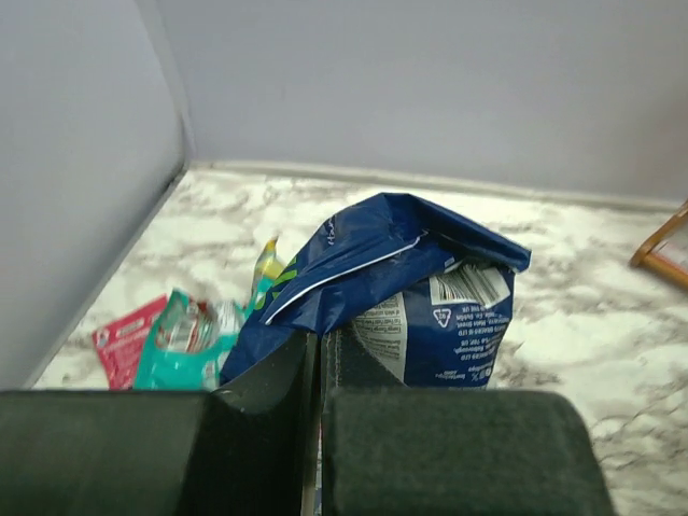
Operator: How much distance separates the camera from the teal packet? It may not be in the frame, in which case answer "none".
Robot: About 0.386 m
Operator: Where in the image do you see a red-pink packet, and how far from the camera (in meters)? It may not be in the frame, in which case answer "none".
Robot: (x=123, y=338), 0.454 m
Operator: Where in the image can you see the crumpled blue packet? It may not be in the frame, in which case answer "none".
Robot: (x=408, y=290)
